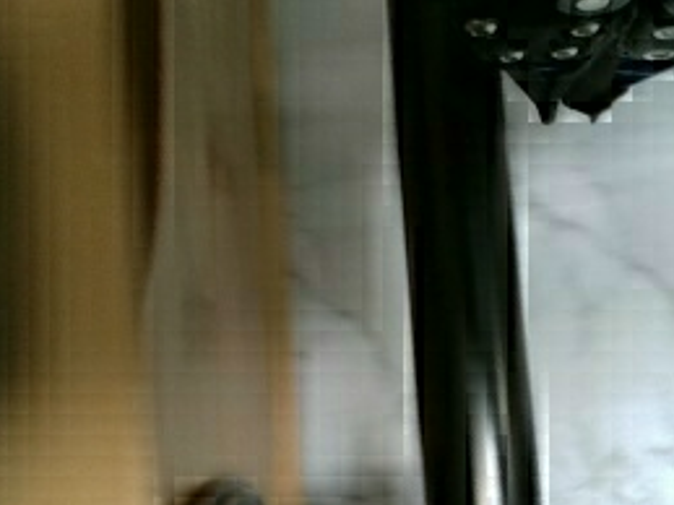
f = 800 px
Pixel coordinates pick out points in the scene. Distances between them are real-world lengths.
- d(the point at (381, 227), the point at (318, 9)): 0.070 m
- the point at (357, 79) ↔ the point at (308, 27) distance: 0.022 m
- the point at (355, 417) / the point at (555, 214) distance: 0.083 m
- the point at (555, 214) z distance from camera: 0.232 m
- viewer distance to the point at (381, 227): 0.236 m
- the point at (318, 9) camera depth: 0.246 m
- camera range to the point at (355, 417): 0.230 m
